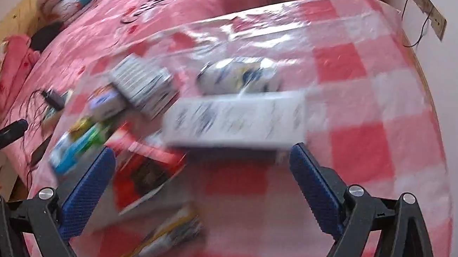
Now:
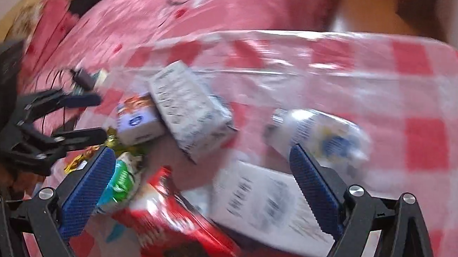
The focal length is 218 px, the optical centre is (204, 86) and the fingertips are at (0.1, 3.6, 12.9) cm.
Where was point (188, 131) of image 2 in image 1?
[141, 92]
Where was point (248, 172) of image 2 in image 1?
[185, 104]
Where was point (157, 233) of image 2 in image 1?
[122, 159]
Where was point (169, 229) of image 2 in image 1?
[131, 153]
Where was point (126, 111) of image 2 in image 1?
[94, 97]
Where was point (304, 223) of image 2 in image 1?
[228, 121]
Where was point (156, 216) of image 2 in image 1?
[120, 146]
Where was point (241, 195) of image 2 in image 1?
[181, 119]
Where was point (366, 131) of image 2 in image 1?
[279, 65]
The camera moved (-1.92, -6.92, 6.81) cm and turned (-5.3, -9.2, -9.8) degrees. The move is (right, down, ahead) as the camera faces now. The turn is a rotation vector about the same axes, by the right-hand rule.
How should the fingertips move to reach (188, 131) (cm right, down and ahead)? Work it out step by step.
Match in image 1: (141, 92)
Lens distortion: small
With the camera's turn undone = (141, 92) rotated by (5.3, 9.2, 9.8) degrees = (179, 64)
Disparity in y = 64 - 131 = -67 px
Pixels from centre = 64 - 86 = -22 px
Depth = (focal length * move down - pixels from centre * move ahead) / disparity = (218 * (-6.92) - (-22) * 6.81) / (-67) = (-1508.56 - (-149.82)) / (-67) = -1358.74 / (-67) = 20.3 cm
Right of the camera = (x - centre x) * depth / focal length = (188 - 204) * 20.3 / 218 = -1.5 cm
Down from the camera = (y - centre y) * depth / focal length = (131 - 86) * 20.3 / 218 = 4.2 cm
From the fingertips = (right, down, depth) - fingertips = (-1.5, 4.2, 20.3) - (0.1, 3.6, 12.9) = (-1.6, 0.6, 7.4) cm
Between the fingers? no
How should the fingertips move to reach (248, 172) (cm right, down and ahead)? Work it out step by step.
Match in image 1: (185, 104)
Lens distortion: small
With the camera's turn undone = (185, 104) rotated by (5.3, 9.2, 9.8) degrees = (219, 83)
Disparity in y = 83 - 172 = -89 px
Pixels from centre = 83 - 86 = -3 px
Depth = (focal length * move down - pixels from centre * move ahead) / disparity = (218 * (-6.92) - (-3) * 6.81) / (-89) = (-1508.56 - (-20.43)) / (-89) = -1488.13 / (-89) = 16.7 cm
Right of the camera ~ 3.6 cm
Down from the camera ~ 7.1 cm
From the fingertips = (right, down, depth) - fingertips = (3.6, 7.1, 16.7) - (0.1, 3.6, 12.9) = (3.5, 3.5, 3.8) cm
Between the fingers? no
